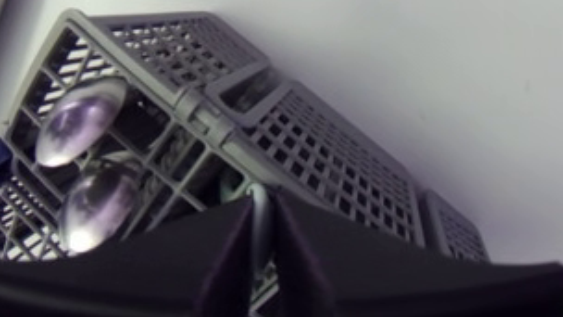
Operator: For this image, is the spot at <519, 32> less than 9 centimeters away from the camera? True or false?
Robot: False.
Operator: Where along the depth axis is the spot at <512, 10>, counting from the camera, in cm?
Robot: The depth is 18.9 centimeters.
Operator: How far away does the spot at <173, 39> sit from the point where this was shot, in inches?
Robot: Approximately 5.8 inches.
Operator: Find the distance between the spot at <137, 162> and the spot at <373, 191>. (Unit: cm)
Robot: ~9.1 centimeters
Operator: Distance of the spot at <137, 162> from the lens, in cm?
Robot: About 12.5 centimeters.
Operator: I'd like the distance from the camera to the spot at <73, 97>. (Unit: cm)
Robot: The spot at <73, 97> sits about 11.6 centimeters away.
